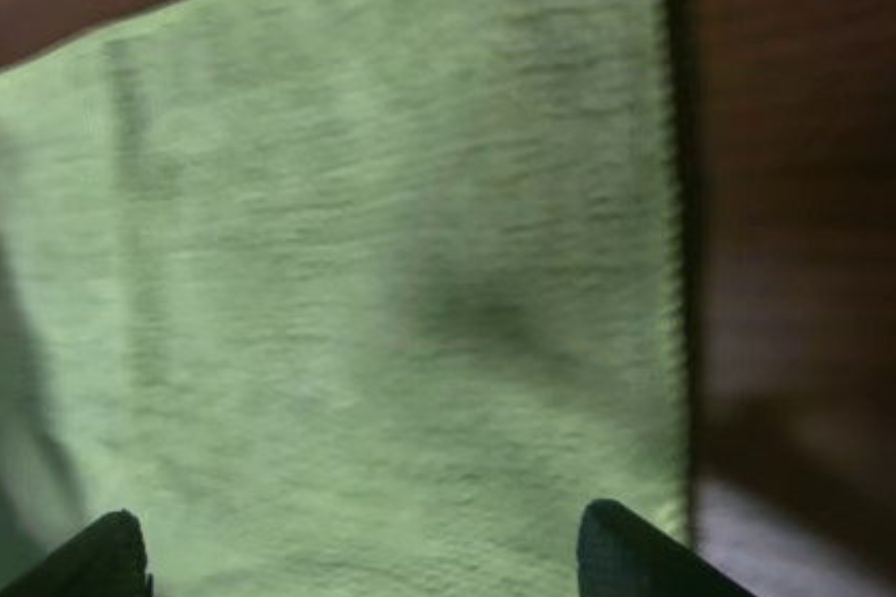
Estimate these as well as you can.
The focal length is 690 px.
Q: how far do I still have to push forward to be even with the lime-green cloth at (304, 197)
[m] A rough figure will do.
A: 0.08
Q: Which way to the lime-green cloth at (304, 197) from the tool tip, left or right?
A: left
